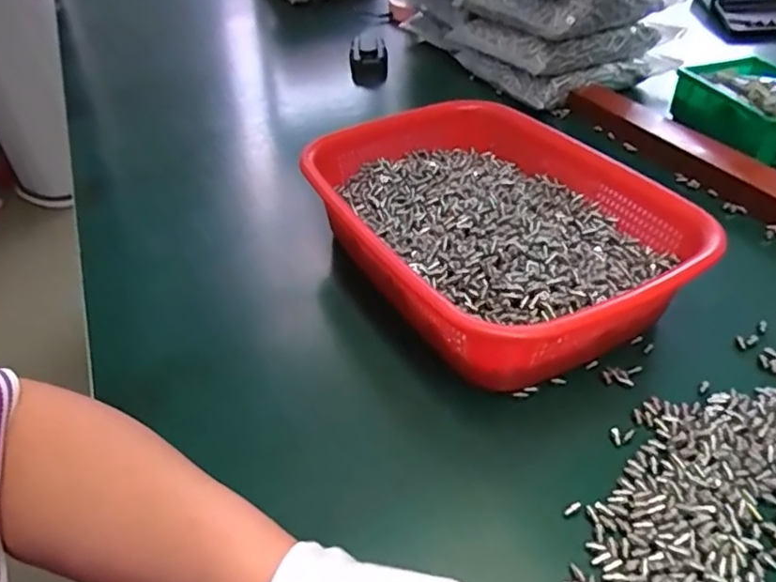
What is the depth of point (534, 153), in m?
0.41
